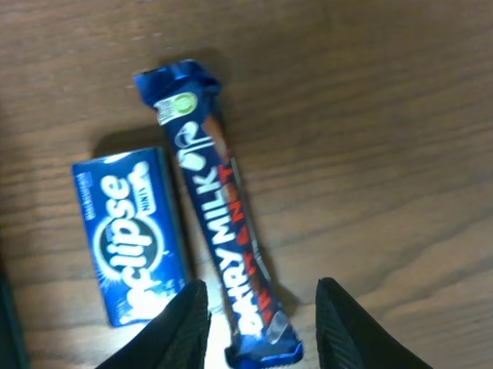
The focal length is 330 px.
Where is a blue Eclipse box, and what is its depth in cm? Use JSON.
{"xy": [122, 180], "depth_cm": 14.5}
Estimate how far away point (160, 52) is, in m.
0.164
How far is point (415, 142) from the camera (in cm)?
17.2
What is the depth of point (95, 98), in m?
0.164
